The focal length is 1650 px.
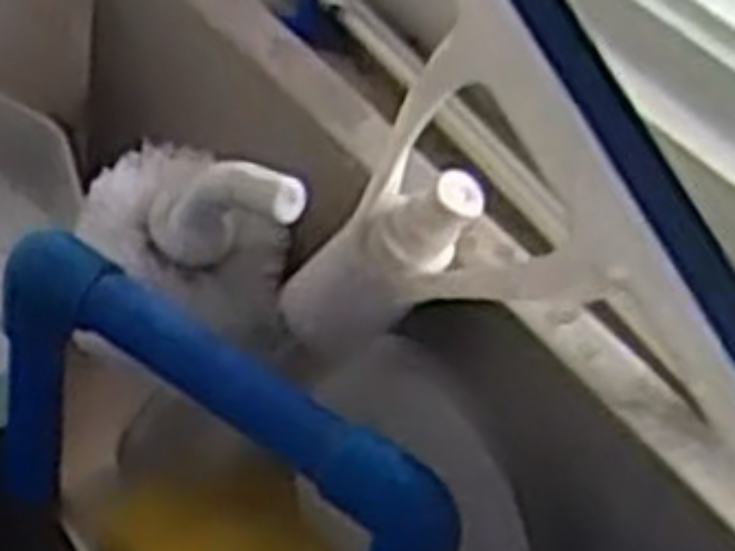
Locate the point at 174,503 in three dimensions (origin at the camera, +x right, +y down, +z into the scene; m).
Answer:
(-0.068, 0.080, 0.576)

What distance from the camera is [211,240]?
550 millimetres

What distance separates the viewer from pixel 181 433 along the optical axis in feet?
1.920

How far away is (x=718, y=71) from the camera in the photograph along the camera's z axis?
569 mm

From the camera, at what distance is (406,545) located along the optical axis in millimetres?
467

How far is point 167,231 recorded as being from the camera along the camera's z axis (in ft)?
1.792

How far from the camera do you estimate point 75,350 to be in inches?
23.50

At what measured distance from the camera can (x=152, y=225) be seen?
546 millimetres

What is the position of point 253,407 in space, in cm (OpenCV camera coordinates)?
(-3.4, 3.9, 48.9)

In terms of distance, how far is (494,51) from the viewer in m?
0.474

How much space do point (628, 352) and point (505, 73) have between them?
0.085 m

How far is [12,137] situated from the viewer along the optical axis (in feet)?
2.174

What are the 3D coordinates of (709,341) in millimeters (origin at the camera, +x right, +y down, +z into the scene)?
(90, 18, 450)
